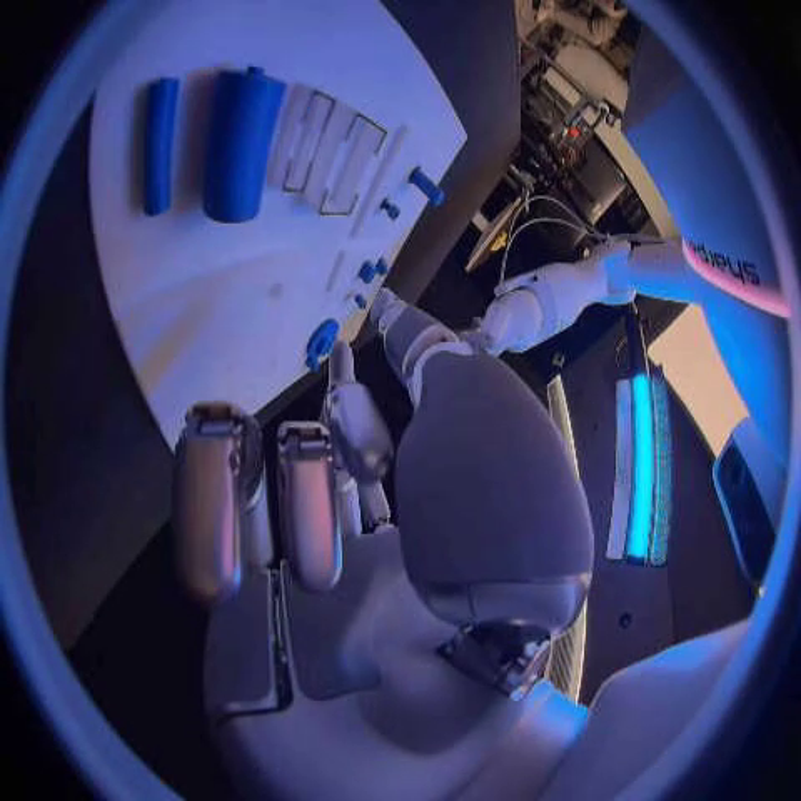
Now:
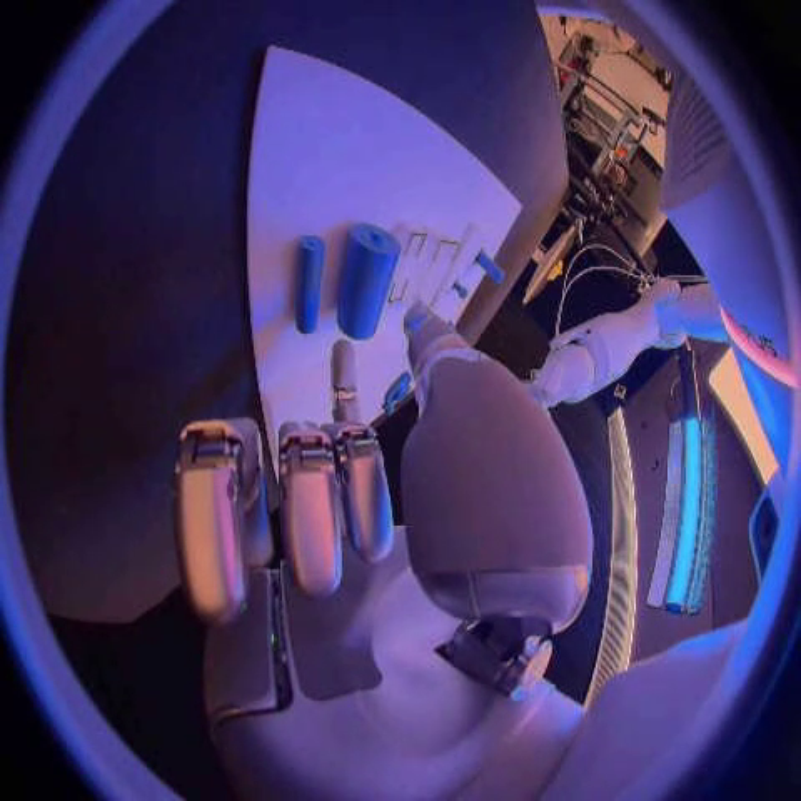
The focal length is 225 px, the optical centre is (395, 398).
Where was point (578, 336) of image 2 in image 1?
[525, 282]
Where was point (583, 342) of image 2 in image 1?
[530, 289]
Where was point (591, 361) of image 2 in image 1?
[539, 308]
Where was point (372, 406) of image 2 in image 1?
[289, 358]
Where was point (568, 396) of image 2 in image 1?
[513, 343]
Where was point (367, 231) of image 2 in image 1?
[246, 68]
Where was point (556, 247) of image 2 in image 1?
[500, 218]
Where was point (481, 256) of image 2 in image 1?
[418, 173]
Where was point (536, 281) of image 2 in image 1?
[479, 250]
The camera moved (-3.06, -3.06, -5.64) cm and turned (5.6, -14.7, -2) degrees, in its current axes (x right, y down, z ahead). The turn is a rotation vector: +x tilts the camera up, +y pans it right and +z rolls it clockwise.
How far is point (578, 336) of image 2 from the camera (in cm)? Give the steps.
Same point in image 1: (525, 282)
Lens distortion: too large to triangulate
Depth ≈ 35.2 cm
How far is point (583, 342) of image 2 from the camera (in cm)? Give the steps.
Same point in image 1: (530, 289)
Lens distortion: too large to triangulate
Depth ≈ 34.0 cm
